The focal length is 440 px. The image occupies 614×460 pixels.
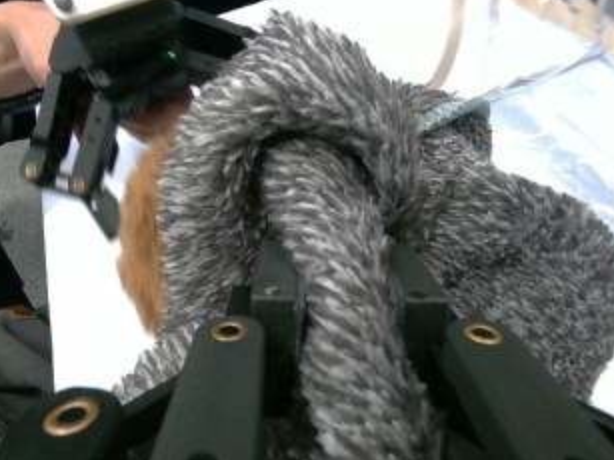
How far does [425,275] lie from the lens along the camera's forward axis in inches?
3.32

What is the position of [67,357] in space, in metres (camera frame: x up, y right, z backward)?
(-0.078, -0.147, -0.258)

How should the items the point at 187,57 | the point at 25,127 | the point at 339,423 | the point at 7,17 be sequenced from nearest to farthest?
1. the point at 339,423
2. the point at 187,57
3. the point at 7,17
4. the point at 25,127

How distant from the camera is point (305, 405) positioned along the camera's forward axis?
7.1 cm

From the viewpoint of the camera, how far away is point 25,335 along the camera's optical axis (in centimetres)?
36.3

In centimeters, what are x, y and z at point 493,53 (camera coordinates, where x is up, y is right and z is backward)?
(16.8, 17.6, -41.9)

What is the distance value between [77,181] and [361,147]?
0.542 ft

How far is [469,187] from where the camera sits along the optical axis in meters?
0.108

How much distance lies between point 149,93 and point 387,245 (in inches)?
7.22

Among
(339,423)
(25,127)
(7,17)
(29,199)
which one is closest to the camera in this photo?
(339,423)

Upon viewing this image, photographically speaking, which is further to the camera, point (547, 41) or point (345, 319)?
point (547, 41)

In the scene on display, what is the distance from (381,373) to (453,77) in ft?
1.272

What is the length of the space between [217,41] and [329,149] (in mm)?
174

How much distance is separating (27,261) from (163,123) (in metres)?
1.174

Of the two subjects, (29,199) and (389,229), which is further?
(29,199)

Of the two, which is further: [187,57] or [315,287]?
[187,57]

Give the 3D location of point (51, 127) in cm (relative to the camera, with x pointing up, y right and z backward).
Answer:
(4.9, -12.1, -19.9)

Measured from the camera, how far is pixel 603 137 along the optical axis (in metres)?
0.334

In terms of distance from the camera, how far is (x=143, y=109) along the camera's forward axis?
0.227m

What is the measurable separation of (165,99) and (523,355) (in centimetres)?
23.7

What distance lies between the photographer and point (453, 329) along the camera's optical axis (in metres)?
0.072

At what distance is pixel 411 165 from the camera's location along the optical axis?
9.7 cm

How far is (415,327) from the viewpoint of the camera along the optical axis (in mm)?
77
